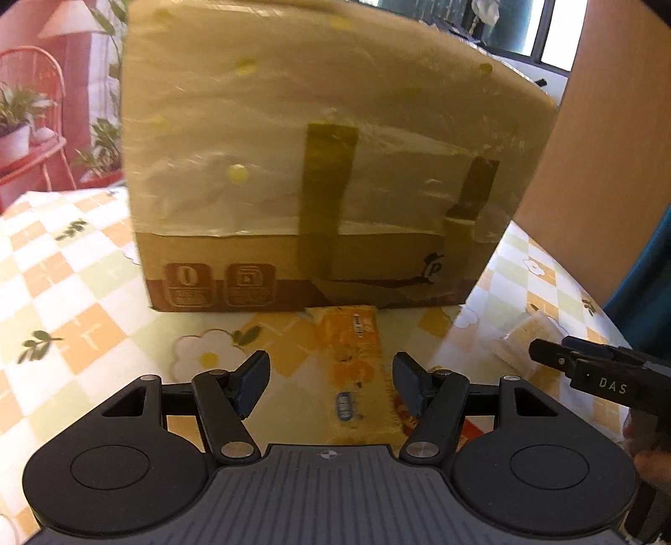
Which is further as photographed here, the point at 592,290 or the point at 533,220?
the point at 533,220

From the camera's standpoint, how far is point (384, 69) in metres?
0.133

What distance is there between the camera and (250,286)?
220mm

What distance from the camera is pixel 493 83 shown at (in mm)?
144

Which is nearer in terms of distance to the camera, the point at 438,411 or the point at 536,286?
the point at 438,411

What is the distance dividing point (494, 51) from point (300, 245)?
1809 millimetres

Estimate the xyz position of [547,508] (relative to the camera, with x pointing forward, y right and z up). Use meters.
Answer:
(0.035, 0.039, -0.041)

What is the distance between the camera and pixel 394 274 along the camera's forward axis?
0.242 metres

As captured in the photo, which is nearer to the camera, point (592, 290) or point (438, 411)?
point (438, 411)

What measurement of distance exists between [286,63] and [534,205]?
1.974 ft

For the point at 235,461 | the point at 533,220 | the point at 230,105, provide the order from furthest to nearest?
the point at 533,220 → the point at 230,105 → the point at 235,461

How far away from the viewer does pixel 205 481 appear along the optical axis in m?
0.049

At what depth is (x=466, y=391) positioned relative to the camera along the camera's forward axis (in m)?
0.088

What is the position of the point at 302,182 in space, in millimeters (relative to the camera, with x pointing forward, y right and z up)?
(169, -15, 56)

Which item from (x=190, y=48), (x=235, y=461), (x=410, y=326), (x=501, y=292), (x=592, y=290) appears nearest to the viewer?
(x=235, y=461)

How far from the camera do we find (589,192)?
397 mm

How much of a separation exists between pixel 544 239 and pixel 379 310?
46.3cm

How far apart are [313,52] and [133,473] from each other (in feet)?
0.559

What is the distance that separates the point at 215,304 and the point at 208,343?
30 mm

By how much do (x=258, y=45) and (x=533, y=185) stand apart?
24.43 inches

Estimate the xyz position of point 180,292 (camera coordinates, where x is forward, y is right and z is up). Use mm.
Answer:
(209, -108, -7)

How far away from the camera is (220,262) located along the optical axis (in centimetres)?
19.8

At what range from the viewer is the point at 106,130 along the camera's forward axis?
803 mm
